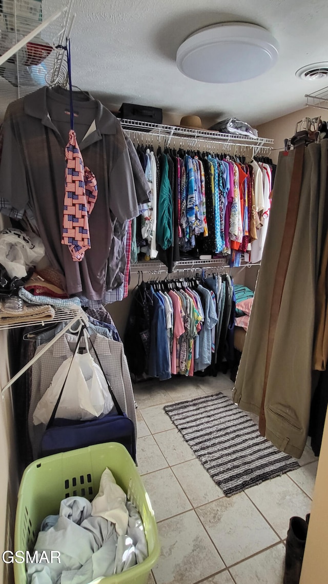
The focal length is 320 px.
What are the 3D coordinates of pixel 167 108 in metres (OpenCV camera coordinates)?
(0.03, -1.52, 2.65)

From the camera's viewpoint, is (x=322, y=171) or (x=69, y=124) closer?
(x=322, y=171)

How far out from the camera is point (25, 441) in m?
1.66

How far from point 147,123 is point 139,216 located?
684 millimetres

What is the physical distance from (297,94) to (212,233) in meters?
1.14

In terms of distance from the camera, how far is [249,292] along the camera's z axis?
10.2 feet

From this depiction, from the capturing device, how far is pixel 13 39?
43.5 inches

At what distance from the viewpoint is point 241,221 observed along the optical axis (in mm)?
2676

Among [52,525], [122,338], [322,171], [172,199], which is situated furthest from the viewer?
[122,338]

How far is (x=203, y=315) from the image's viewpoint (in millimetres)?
2699

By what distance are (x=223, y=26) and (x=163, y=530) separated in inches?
93.4

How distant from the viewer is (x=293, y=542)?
1.24 metres

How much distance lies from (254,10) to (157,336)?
6.56ft

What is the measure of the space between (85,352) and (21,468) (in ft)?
2.40

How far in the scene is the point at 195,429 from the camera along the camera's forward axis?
90.2 inches

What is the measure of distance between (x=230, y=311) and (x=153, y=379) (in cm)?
95

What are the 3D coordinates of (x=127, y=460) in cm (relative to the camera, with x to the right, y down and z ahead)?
(-15, 71, 134)

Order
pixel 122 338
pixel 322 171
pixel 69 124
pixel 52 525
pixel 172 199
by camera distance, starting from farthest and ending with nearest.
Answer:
pixel 122 338, pixel 172 199, pixel 69 124, pixel 52 525, pixel 322 171

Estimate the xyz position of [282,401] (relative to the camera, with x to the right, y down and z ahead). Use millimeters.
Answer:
(392, 361, 1053)

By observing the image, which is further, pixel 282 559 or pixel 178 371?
pixel 178 371

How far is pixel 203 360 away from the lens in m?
2.76

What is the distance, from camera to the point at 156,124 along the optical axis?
7.70ft

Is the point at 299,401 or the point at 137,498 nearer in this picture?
the point at 299,401
